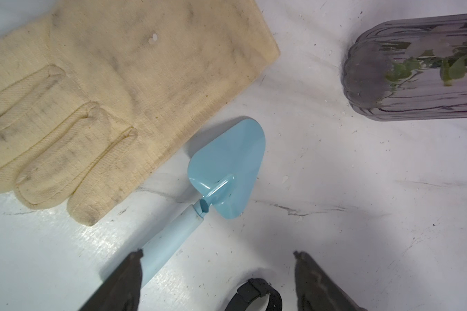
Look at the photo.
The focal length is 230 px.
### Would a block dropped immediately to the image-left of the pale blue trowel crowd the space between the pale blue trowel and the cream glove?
yes

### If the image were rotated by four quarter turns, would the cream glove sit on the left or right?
left

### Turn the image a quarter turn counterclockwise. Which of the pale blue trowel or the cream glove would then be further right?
the pale blue trowel

